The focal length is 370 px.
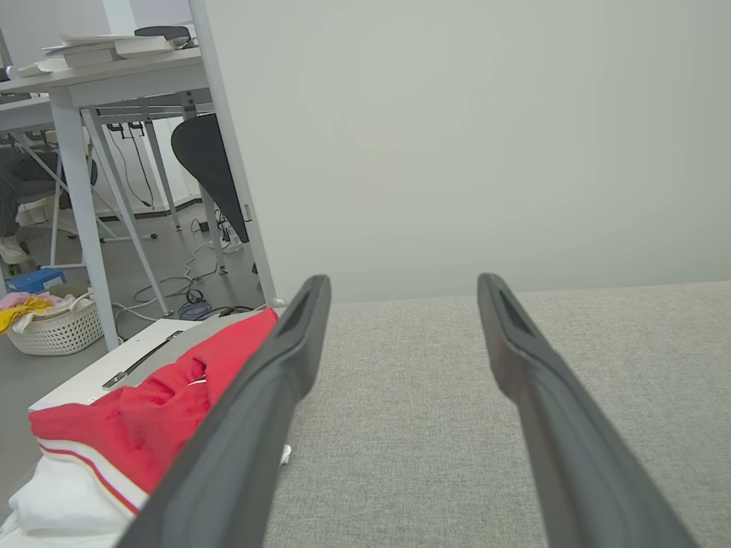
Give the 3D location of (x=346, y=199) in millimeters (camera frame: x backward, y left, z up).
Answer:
(-702, 34, 142)

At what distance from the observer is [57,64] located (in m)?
0.76

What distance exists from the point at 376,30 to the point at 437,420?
572 millimetres

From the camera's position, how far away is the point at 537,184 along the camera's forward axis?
2.069 feet

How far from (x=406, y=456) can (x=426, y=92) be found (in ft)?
1.78

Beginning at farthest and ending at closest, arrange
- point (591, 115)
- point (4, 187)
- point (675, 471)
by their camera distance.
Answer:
point (4, 187) > point (591, 115) > point (675, 471)

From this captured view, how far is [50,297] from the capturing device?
1.32m

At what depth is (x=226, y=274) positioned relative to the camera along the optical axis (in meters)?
1.75

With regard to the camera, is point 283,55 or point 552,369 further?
point 283,55

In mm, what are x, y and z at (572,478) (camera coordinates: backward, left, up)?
(-56, -32, -32)

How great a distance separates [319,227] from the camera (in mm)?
739

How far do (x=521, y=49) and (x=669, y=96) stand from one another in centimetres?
24.8

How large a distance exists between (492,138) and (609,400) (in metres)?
0.47

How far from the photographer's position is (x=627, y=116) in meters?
0.56

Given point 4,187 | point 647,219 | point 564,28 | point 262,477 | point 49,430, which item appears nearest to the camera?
point 262,477

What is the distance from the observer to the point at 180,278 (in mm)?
1740

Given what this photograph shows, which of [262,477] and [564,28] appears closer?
[262,477]

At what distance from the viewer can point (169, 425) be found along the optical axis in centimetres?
25.2

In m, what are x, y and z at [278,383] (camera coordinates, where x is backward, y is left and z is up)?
(-0.075, 0.017, -0.021)

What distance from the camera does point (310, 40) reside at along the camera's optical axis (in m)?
0.59

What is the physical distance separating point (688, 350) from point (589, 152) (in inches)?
15.55

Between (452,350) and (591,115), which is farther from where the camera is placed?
(591,115)

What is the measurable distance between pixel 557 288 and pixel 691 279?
245 millimetres
